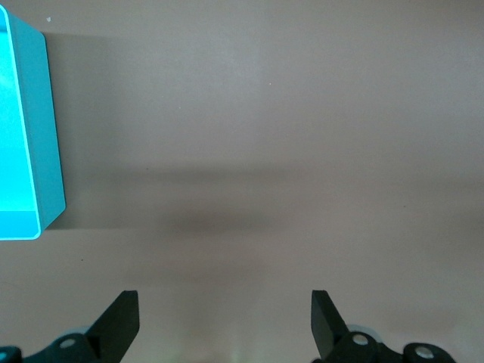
Question: Is the bin seen at (x=46, y=151) still farther away than 20cm along the line the tool tip is pointing? (yes/no)
Answer: Yes.

Question: Is the bin seen at (x=46, y=151) on the gripper's right or left side?
Answer: left

Question: How far should the fingers shift up or down, in the wrist frame, to be in line with the bin seen at (x=46, y=151) in cm? No need to be exact.
Answer: 9 up

